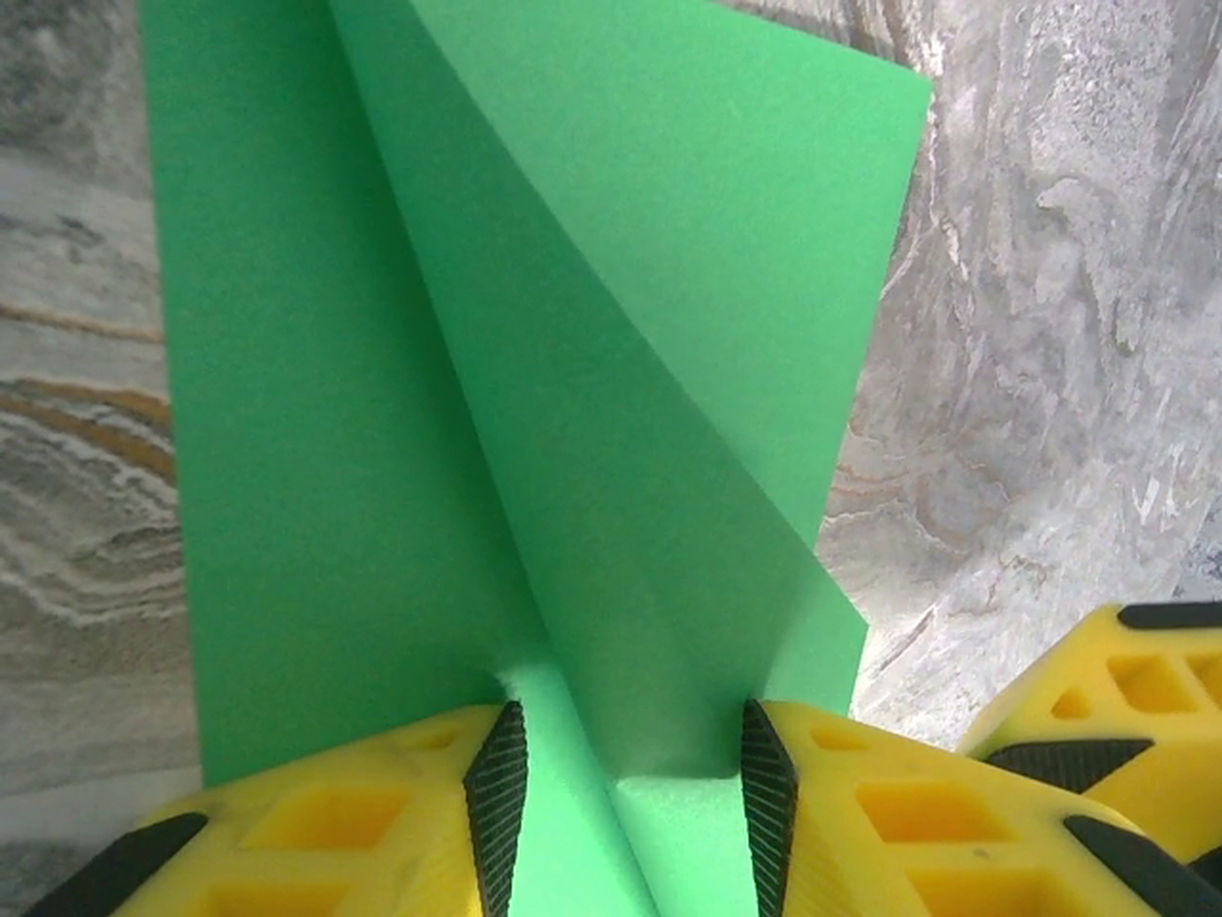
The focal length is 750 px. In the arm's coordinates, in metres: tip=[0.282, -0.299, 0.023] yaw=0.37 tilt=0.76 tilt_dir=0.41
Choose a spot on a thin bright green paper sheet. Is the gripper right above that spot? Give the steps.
Thin bright green paper sheet: pixel (631, 384)
Where the gripper would land: (610, 725)
Offset right in the picture ≈ 0.004 m
Offset up in the picture ≈ 0.044 m
Picture right, in the arm's axes = (cos(yaw), sin(yaw)) = (cos(0.37), sin(0.37)) = (0.932, 0.362)
Picture up, in the arm's axes = (-sin(yaw), cos(yaw)) = (-0.362, 0.932)
Move = offset right × picture right + offset up × picture up = 0.004 × (0.932, 0.362) + 0.044 × (-0.362, 0.932) = (-0.012, 0.042) m
Target = tip + move = (0.282, -0.299) + (-0.012, 0.042) = (0.270, -0.257) m
Length of the move = √((-0.012)² + 0.042²) = 0.044 m
Lined up (within 0.02 m)? 0.044 ≥ 0.02, so no
